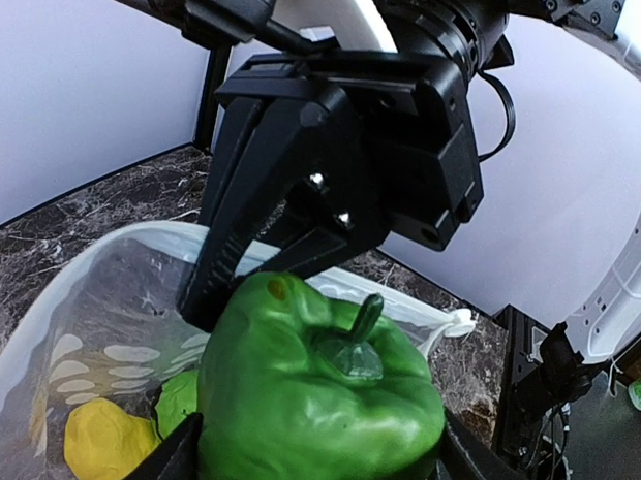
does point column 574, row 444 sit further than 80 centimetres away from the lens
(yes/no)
No
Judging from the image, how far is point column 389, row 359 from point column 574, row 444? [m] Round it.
About 0.54 metres, straight-line.
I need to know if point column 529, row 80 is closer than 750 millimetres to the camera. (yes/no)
Yes
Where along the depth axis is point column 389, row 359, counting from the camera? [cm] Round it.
Looks like 9 centimetres.
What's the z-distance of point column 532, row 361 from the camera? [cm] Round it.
I'd say 49 centimetres.
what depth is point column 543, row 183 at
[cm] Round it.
Somewhere near 49 centimetres.
